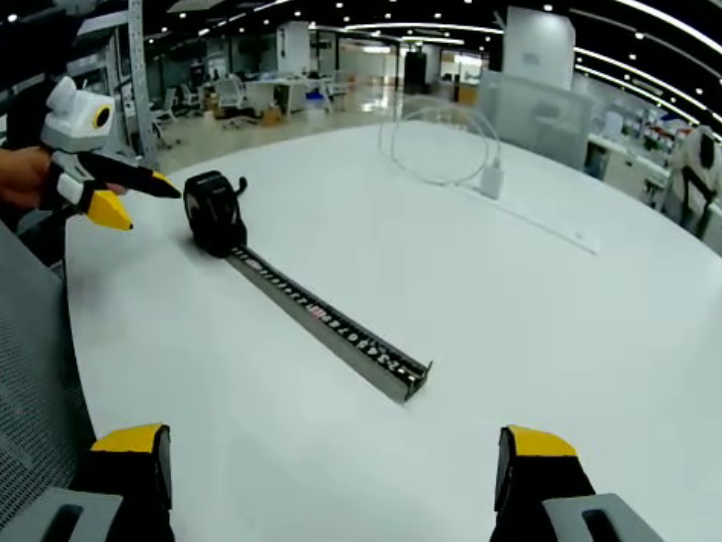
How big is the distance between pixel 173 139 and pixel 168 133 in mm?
450

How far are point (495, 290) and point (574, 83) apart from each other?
21.582 feet

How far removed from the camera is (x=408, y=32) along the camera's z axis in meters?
4.884

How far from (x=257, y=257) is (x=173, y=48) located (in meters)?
6.139

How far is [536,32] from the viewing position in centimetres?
380.5

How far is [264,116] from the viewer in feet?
12.961

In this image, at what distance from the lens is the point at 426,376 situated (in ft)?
0.703

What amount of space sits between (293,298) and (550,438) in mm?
223

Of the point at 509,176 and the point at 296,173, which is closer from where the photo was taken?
the point at 296,173

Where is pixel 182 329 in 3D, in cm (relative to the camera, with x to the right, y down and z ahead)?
(-15.0, 5.0, 24.0)

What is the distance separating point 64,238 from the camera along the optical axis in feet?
1.172

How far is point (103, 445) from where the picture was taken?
0.071 m

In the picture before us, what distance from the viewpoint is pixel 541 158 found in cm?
80.2

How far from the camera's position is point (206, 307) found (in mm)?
264

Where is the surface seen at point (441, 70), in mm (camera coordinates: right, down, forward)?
(1597, -3756, 5130)

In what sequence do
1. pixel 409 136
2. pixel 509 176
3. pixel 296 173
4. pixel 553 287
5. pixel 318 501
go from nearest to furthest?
pixel 318 501
pixel 553 287
pixel 296 173
pixel 509 176
pixel 409 136

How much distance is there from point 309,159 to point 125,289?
1.415ft

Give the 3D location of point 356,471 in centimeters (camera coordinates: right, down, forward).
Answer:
(-0.1, 11.7, 16.3)

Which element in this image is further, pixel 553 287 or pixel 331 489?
pixel 553 287

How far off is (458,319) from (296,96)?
4.879m

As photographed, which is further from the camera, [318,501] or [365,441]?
[365,441]

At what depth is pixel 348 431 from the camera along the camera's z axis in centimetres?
18.5

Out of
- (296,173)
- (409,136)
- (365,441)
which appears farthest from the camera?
(409,136)
